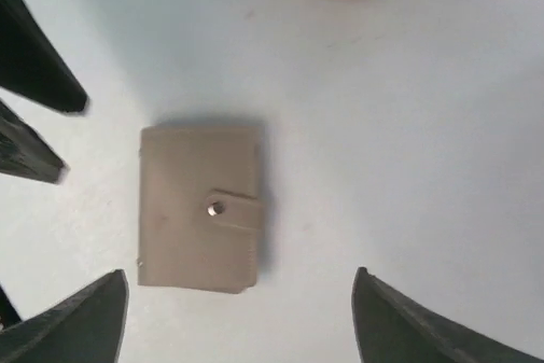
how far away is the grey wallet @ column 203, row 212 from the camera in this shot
301 mm
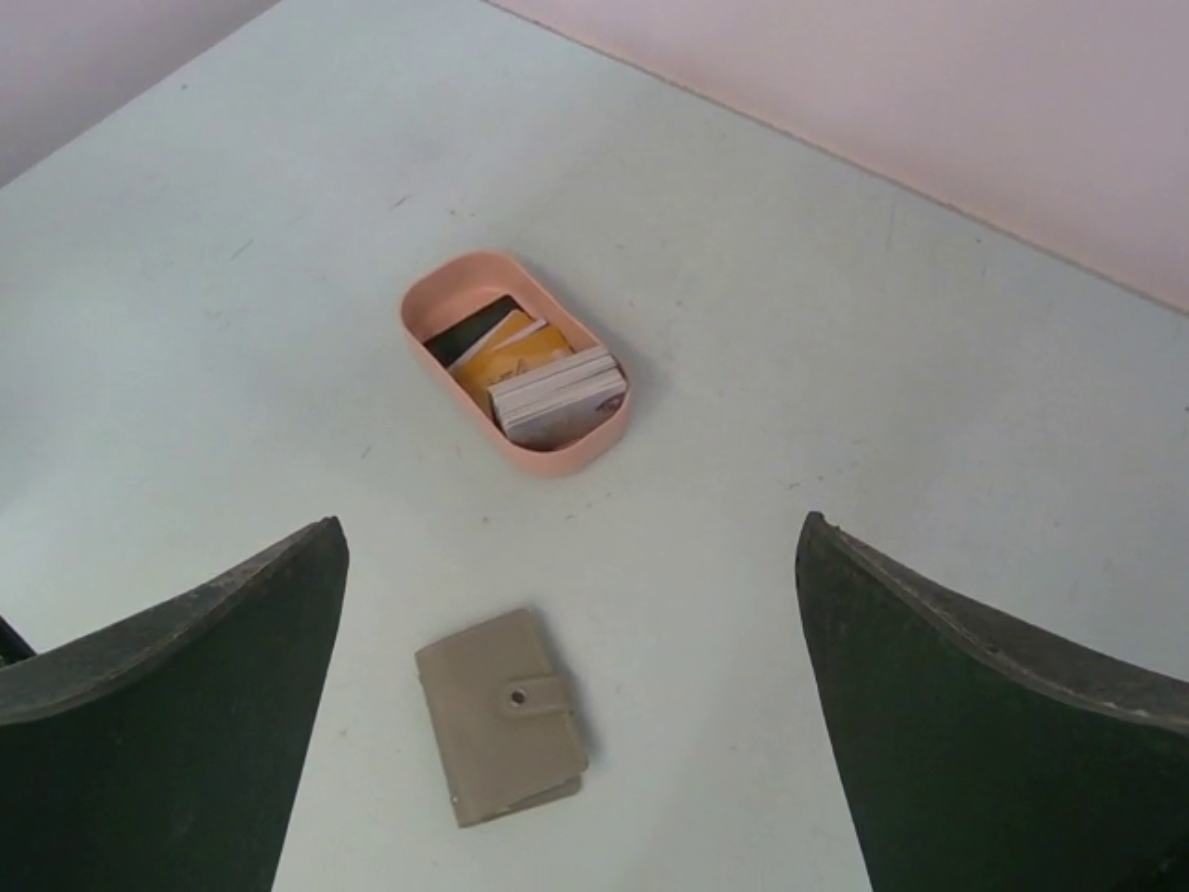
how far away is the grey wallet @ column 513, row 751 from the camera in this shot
458 mm
